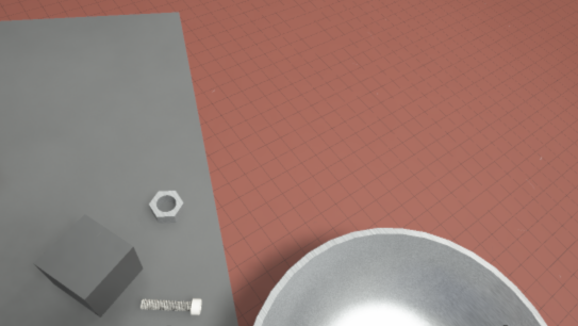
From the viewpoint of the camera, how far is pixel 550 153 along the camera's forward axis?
0.314 m

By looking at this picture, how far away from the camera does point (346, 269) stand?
222mm

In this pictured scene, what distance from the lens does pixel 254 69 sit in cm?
32.5

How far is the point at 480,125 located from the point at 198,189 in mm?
210

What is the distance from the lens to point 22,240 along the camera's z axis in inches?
9.29

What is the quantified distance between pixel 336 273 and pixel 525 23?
32.5 centimetres

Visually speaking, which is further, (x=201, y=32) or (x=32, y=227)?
(x=201, y=32)

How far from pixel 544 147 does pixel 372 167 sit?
13.8cm

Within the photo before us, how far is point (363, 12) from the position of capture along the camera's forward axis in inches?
14.93

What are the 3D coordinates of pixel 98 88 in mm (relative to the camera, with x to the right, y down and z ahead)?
(-126, -49, 297)

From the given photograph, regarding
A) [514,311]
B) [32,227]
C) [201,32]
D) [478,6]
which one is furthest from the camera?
[478,6]

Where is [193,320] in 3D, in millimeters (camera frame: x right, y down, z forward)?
(-48, 79, 223)

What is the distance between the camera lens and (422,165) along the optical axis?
0.294 metres

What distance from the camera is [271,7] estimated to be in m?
0.367

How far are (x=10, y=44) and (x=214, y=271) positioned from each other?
0.218 metres

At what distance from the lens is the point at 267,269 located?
242 millimetres

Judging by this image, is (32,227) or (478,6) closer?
(32,227)
